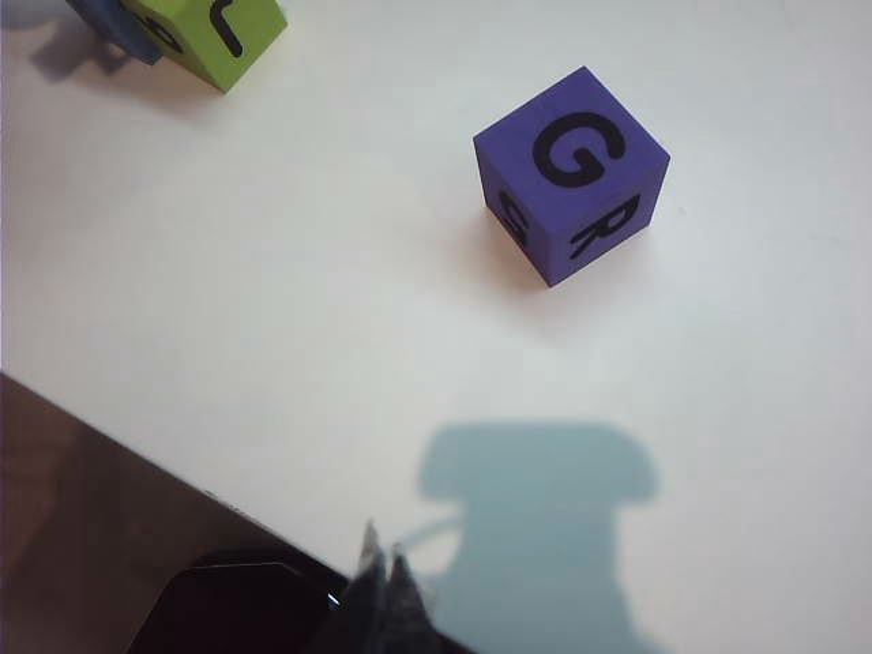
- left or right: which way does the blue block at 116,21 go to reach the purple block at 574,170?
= right
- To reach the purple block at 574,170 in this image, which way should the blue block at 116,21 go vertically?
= down
